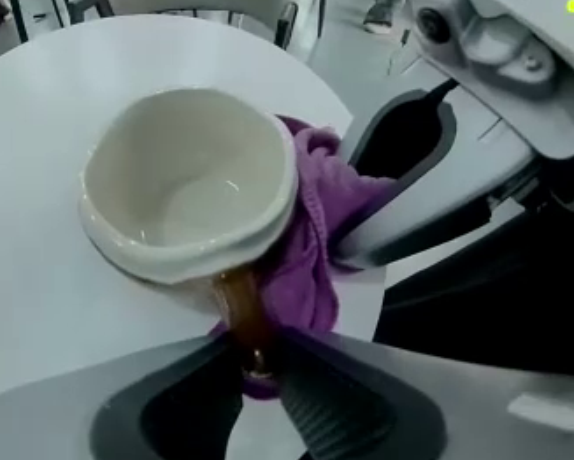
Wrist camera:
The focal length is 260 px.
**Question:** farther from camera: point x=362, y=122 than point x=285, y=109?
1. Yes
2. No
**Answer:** 2

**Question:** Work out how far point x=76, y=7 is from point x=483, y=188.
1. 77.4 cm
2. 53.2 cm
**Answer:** 1

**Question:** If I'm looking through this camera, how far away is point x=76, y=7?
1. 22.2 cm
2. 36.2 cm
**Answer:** 2

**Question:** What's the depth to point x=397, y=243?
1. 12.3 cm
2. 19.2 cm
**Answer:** 1

